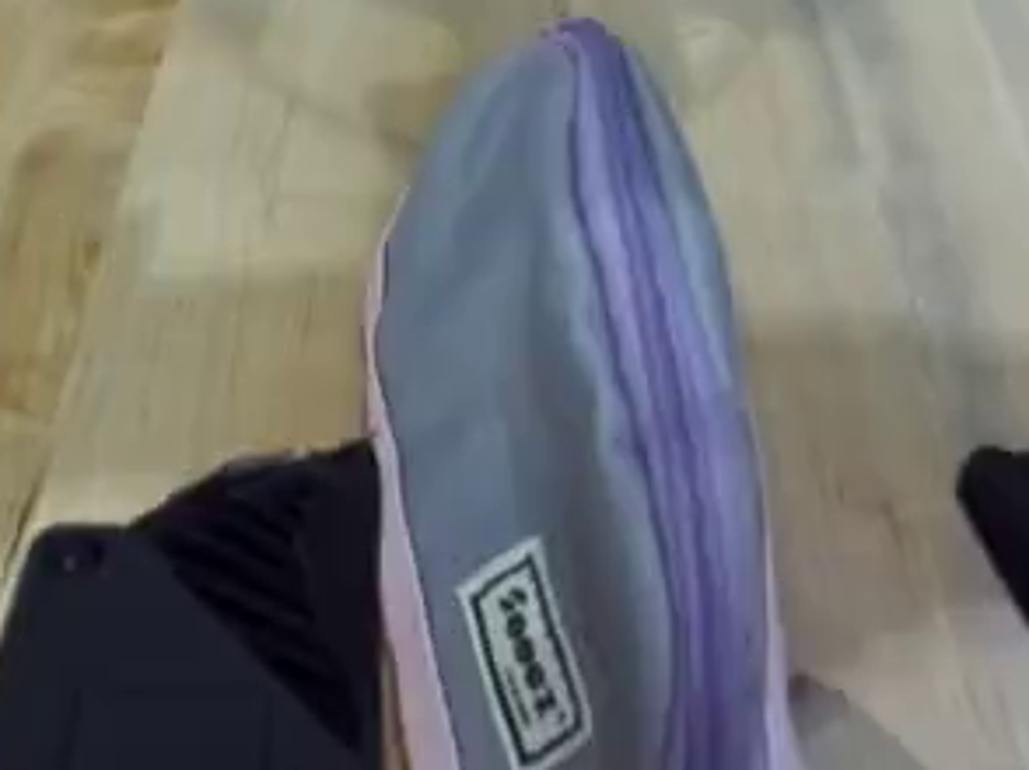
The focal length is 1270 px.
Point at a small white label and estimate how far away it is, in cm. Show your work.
Pixel: (540, 705)
Edges: (496, 560), (556, 762)
Apparent size = sqrt((556 - 496)**2 + (762 - 560)**2) = 211 px
True size ~ 3.7 cm
Depth = focal length * true size / apparent size = 1270 * 3.7 / 211 = 22.3 cm
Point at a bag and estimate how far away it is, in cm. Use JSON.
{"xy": [579, 610], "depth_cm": 21.1}
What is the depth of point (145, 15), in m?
0.440
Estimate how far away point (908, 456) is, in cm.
32.6
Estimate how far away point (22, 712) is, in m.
0.118
